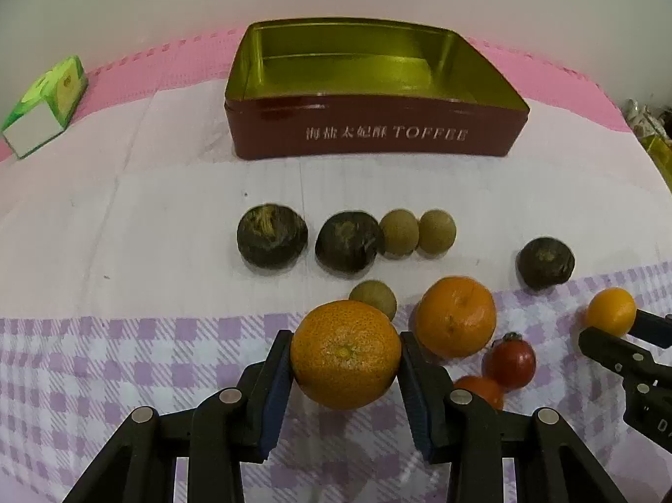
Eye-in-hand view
Input: would the square gold metal tray at x=327, y=85 travel farther from the camera or closer to it on its way to the large orange at x=343, y=344?
(a) closer (b) farther
Output: a
Input: Vertically in the image, from the large orange at x=343, y=344 to the square gold metal tray at x=327, y=85: up or down?
(a) down (b) up
Output: b
Input: Compared with 5.1 cm, is the large orange at x=343, y=344 wider?
(a) No (b) Yes
Output: a
